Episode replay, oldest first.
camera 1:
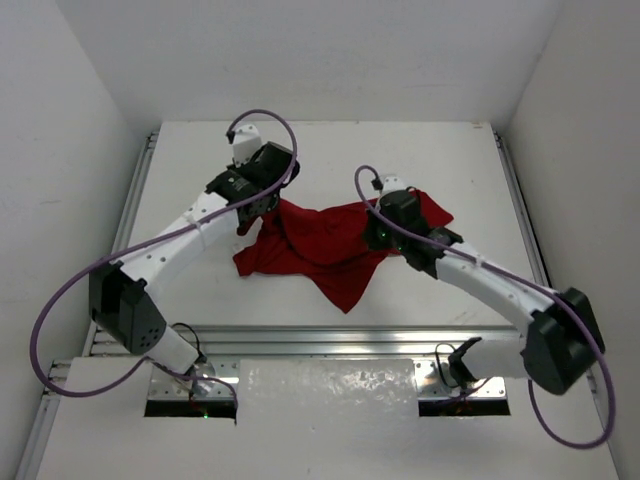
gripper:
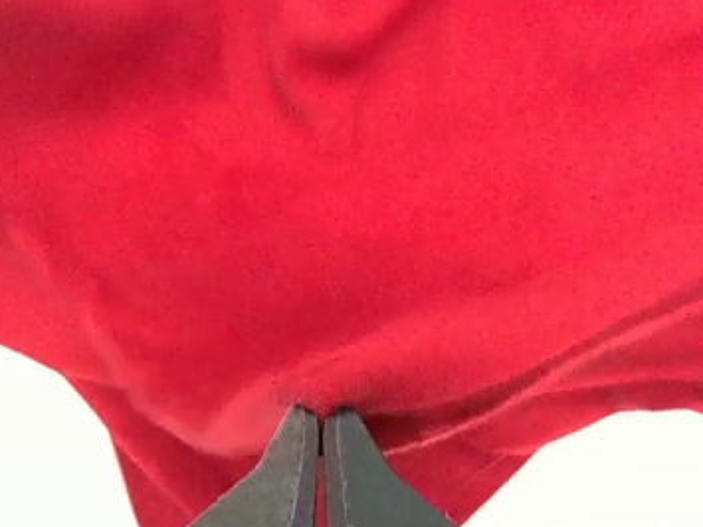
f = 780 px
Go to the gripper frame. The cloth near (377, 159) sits 0.28 m from the camera.
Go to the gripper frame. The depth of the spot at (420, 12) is 0.28 m.
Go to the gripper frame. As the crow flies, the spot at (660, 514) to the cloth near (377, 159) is 0.16 m.
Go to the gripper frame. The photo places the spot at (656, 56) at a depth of 0.27 m.
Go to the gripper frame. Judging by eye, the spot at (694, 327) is 0.25 m from the camera.
